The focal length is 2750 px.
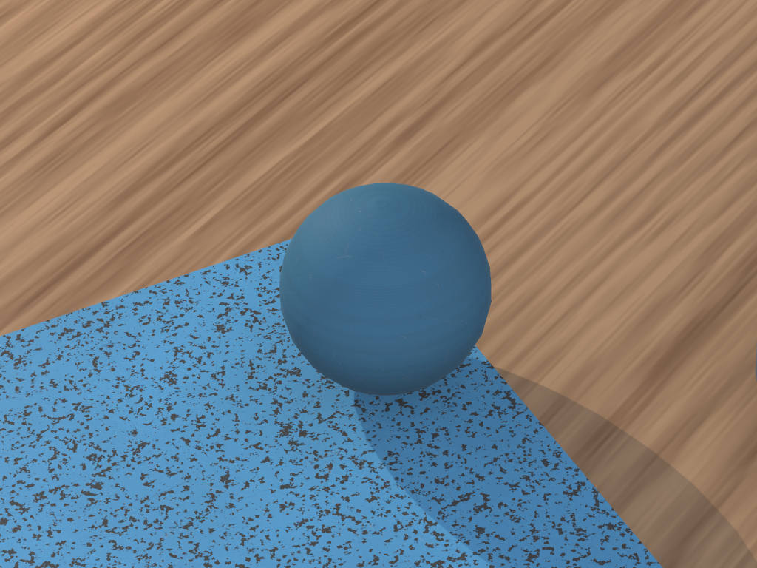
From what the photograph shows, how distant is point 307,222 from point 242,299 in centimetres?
6.0

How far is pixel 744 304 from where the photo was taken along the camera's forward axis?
77.0cm

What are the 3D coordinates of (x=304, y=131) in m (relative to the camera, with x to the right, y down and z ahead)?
(-0.023, -0.047, 0.844)

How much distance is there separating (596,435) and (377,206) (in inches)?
3.34

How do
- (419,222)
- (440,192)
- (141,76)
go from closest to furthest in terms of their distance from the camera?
1. (419,222)
2. (440,192)
3. (141,76)

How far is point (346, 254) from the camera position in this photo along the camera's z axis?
71.0 centimetres

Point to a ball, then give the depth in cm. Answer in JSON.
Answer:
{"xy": [385, 288], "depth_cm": 70.7}

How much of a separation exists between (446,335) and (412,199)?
0.122ft

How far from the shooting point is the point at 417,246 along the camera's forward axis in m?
0.710

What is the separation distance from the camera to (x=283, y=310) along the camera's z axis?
2.396ft

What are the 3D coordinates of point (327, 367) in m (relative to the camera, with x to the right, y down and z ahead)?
(-0.014, 0.022, 0.724)

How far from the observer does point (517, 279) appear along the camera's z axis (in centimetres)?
78.3

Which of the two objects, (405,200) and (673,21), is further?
(673,21)

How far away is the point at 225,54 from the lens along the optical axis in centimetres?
87.9

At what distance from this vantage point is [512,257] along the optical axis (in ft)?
2.593

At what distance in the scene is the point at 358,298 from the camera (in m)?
0.708

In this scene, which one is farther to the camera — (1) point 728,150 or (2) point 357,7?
(2) point 357,7

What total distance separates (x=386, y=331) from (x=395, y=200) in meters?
0.035
